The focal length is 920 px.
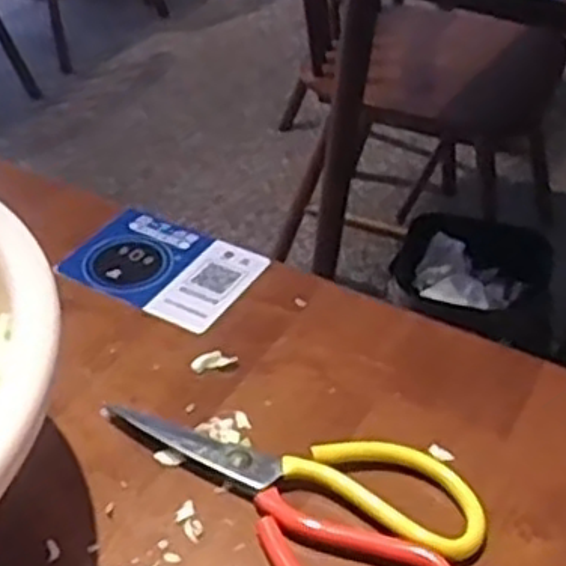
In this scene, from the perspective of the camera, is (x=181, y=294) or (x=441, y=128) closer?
(x=181, y=294)

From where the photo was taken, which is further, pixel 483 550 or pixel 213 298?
pixel 213 298

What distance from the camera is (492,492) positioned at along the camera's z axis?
1.599 feet

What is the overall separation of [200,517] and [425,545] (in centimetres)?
11.4

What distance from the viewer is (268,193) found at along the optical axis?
2219 mm

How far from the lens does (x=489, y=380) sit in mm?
556

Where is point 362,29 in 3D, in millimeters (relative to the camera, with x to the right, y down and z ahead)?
(113, -362, 1311)

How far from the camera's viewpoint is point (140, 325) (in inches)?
23.07

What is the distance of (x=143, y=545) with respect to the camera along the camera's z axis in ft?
1.521

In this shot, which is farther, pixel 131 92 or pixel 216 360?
pixel 131 92

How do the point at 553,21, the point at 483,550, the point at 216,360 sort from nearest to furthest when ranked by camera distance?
the point at 483,550 < the point at 216,360 < the point at 553,21

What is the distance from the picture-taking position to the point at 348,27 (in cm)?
132.6

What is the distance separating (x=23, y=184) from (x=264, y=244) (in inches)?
52.52

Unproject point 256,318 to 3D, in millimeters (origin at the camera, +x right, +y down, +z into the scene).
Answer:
(-17, 23, 601)

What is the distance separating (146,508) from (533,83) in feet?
4.920

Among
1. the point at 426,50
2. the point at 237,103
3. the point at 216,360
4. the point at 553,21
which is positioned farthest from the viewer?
the point at 237,103

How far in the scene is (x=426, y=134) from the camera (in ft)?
6.887

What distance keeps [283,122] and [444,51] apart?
82.4cm

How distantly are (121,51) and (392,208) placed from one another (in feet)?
3.292

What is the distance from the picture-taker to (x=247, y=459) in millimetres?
496

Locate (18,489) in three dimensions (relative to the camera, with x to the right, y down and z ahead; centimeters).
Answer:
(-14.1, 11.0, 48.9)

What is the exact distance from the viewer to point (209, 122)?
252.5 cm

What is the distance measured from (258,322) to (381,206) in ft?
5.172
